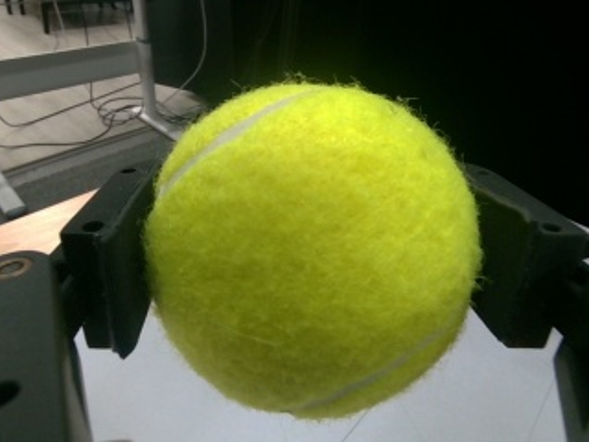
distance from camera to the held tennis ball at 311,244? Along the camera's viewing axis, the held tennis ball at 311,244 is 7.0cm out.
what depth is the surface at 293,391 at In camera coordinates, the surface at 293,391 has a depth of 7.6cm.
The surface at 212,255 — depth? The z-distance from the camera to the surface at 212,255 is 7.4cm.
